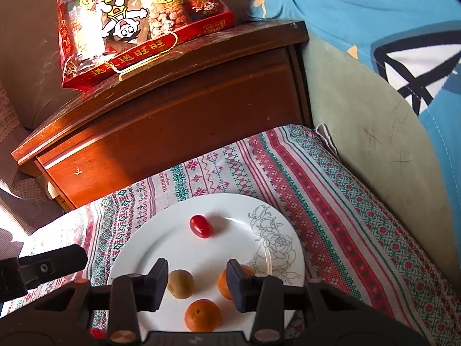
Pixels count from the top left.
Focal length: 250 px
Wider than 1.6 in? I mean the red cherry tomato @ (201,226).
no
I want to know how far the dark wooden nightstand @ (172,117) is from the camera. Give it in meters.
0.329
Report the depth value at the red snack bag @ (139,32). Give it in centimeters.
38.9
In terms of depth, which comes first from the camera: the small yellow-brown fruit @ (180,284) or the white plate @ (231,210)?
small yellow-brown fruit
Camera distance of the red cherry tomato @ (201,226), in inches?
10.2
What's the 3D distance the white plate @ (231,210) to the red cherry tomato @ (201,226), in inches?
1.6
